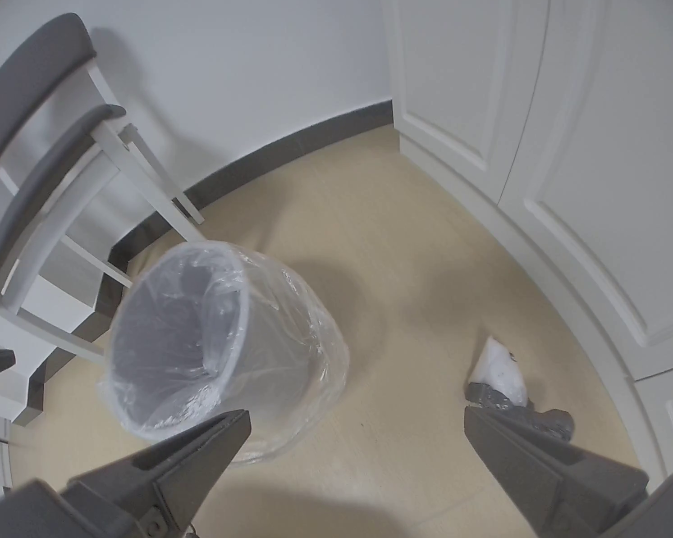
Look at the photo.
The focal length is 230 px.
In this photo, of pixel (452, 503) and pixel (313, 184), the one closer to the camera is pixel (452, 503).
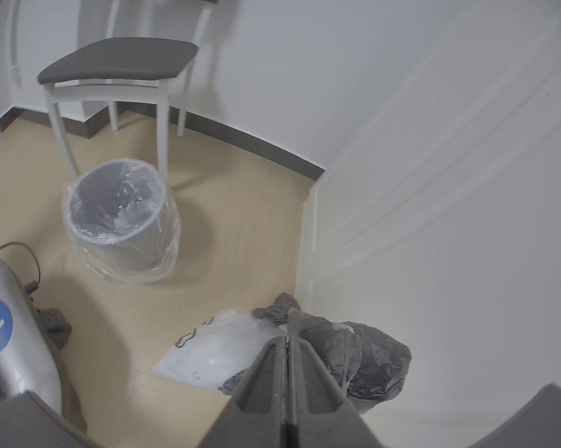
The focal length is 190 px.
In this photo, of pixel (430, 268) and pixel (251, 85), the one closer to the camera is pixel (430, 268).
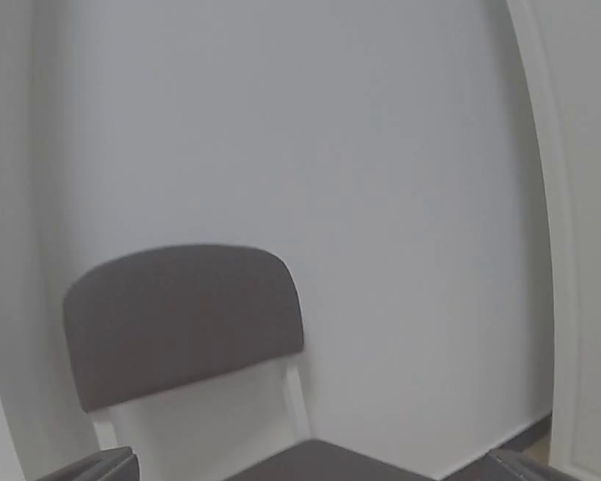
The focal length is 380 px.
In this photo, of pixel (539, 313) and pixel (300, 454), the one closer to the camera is pixel (300, 454).
